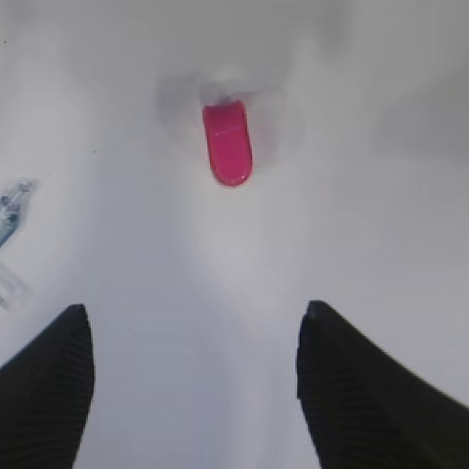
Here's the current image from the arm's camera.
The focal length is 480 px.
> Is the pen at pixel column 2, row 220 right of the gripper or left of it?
left
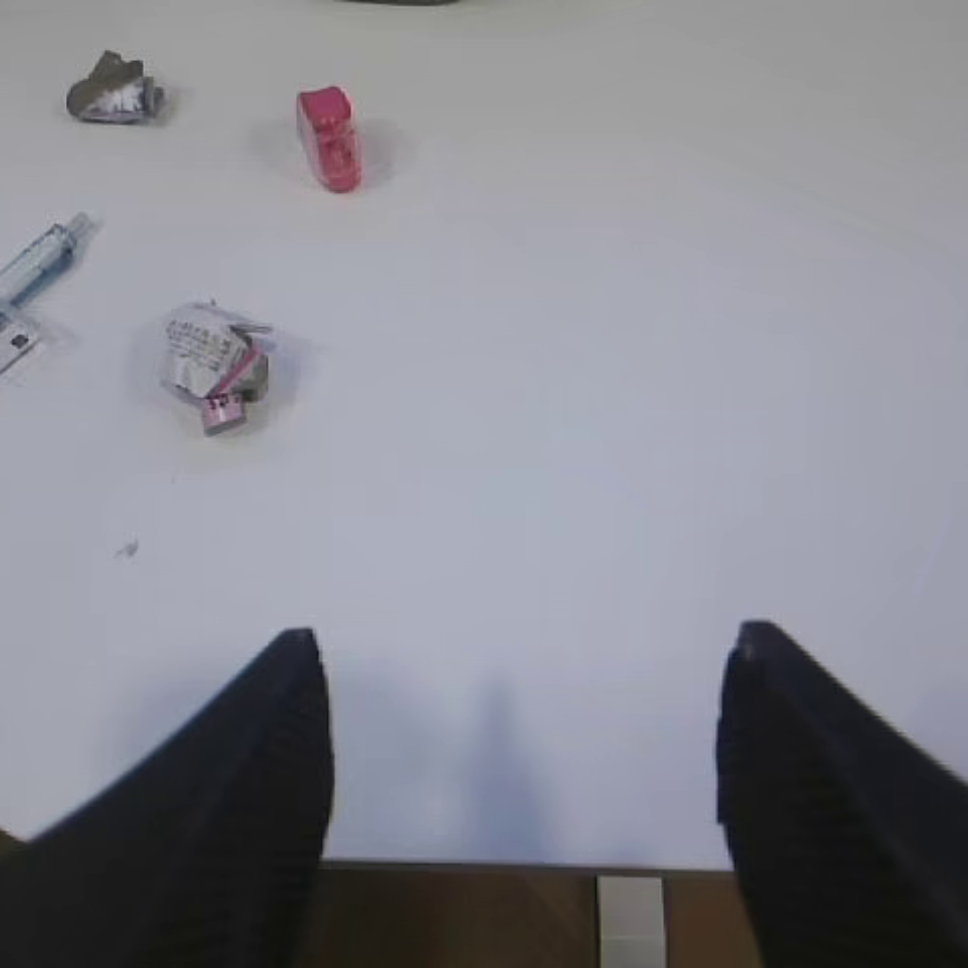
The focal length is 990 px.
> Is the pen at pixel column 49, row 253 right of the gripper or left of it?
left
